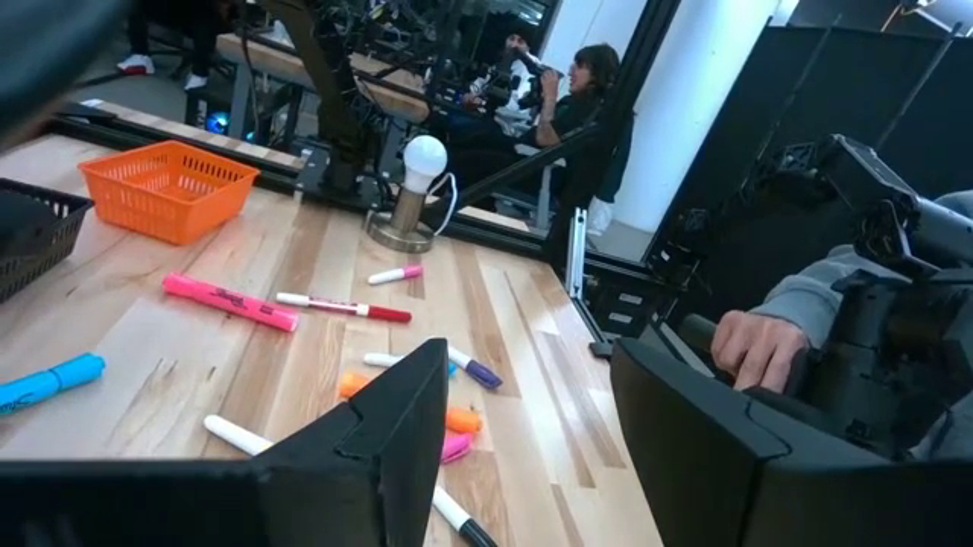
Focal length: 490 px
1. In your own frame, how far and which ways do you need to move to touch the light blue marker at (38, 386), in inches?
left: 11.4 inches, down: 4.3 inches, forward: 6.4 inches
